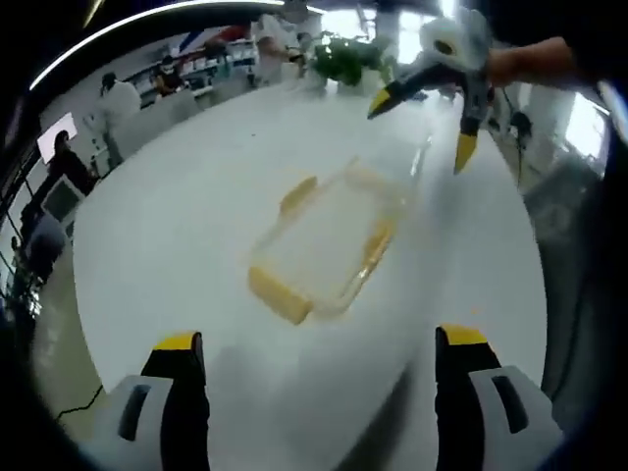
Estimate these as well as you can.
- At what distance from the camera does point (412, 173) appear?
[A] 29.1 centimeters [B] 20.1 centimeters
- A
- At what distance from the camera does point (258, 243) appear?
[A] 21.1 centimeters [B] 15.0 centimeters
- A
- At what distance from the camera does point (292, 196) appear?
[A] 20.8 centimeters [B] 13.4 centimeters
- A
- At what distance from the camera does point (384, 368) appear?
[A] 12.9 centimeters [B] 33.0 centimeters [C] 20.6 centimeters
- A
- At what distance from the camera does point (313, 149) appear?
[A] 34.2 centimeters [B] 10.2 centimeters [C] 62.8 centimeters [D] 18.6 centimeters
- A
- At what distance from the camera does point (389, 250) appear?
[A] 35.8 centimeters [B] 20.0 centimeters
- B
